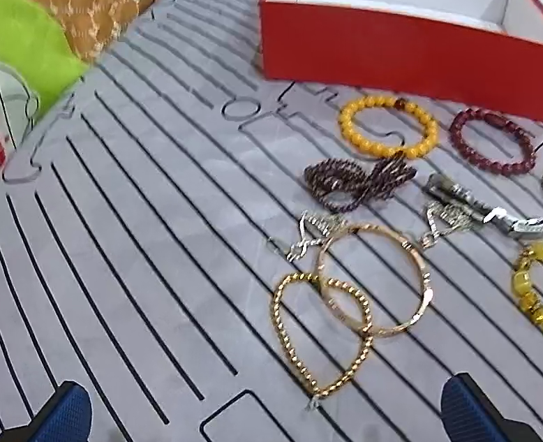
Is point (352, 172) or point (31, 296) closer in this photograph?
point (31, 296)

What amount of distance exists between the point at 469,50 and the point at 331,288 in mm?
188

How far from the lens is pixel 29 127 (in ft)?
1.00

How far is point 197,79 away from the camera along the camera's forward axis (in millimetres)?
314

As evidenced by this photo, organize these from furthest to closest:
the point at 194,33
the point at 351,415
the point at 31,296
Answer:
the point at 194,33 → the point at 31,296 → the point at 351,415

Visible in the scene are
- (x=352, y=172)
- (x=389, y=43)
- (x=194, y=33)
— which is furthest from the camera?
(x=194, y=33)

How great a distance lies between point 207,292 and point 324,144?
119mm

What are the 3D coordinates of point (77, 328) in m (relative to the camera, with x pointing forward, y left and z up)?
(0.194, 0.097, -0.052)

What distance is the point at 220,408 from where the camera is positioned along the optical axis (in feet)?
0.56

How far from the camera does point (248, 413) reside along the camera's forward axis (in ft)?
0.55

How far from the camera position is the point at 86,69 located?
343mm

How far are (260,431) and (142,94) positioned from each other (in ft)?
0.82

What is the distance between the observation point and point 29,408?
0.17m

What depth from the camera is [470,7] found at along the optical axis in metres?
0.38

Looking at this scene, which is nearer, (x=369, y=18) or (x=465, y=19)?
(x=369, y=18)

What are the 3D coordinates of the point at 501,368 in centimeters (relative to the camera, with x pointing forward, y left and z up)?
(17.3, -10.9, -6.7)

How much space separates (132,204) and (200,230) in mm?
47

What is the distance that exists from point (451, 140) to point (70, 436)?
26.7 cm

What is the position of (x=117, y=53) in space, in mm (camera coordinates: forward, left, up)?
(351, 137, 154)

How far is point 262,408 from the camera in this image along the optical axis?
6.65 inches

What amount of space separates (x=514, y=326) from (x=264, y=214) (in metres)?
0.14

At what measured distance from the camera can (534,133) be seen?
271 mm
